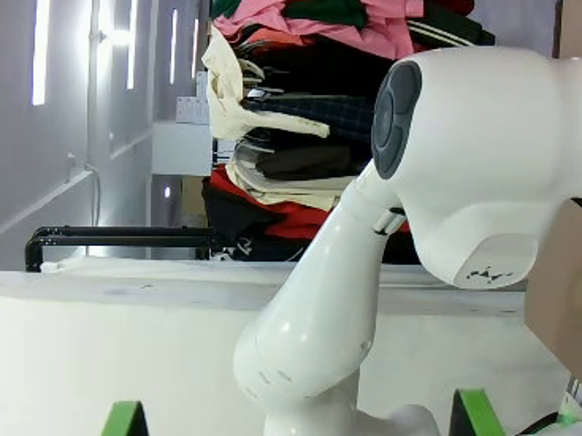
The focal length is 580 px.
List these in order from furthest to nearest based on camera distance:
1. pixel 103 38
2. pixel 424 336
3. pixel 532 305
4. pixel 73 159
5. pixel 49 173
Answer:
1. pixel 103 38
2. pixel 73 159
3. pixel 49 173
4. pixel 424 336
5. pixel 532 305

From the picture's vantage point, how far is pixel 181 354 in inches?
60.51

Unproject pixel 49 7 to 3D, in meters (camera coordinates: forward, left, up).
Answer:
(2.747, 1.279, 1.131)

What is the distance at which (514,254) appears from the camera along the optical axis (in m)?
0.34

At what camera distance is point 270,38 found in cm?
174.8

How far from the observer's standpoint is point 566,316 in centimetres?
79.8

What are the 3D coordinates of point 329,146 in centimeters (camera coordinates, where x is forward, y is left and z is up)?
(186.6, -12.4, 23.3)

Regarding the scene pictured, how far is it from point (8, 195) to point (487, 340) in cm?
211.3

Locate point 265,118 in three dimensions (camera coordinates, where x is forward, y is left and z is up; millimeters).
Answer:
(1813, 81, 318)

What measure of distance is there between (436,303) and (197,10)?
5.27m

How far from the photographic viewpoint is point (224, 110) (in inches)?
73.61

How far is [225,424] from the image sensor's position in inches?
61.30

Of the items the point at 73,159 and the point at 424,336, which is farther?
the point at 73,159

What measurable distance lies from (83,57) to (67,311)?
233.1 cm

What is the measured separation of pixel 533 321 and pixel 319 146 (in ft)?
3.63

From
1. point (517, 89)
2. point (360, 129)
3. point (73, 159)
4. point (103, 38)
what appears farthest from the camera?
point (103, 38)

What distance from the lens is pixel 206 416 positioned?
61.36 inches

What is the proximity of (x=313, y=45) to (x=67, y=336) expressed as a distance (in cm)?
116.0

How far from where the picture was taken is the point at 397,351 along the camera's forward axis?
5.005ft

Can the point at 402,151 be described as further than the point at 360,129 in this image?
No

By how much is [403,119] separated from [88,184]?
3.59 m

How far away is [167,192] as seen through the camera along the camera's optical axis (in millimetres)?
5470

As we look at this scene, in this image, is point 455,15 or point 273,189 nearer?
point 455,15
